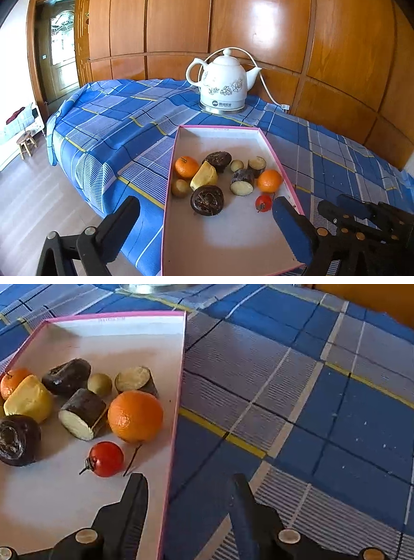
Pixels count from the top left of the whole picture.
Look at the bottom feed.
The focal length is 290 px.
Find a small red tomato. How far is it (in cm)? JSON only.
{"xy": [105, 459], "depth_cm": 19.5}
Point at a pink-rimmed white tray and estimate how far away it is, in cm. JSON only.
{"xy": [43, 513], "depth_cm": 18.5}
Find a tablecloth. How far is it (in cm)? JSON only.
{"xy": [358, 414], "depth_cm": 25.4}
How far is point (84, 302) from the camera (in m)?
0.431
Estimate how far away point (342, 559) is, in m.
0.068
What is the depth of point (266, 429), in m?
0.243
